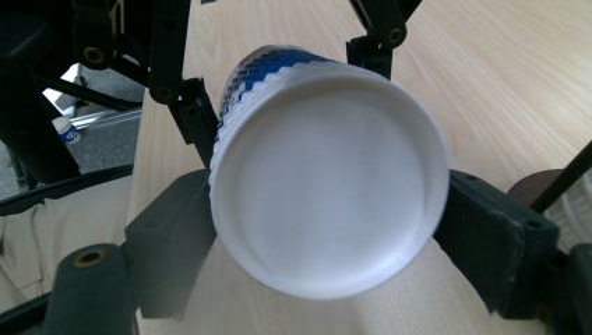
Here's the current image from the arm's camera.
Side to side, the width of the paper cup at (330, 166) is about 2 inches.
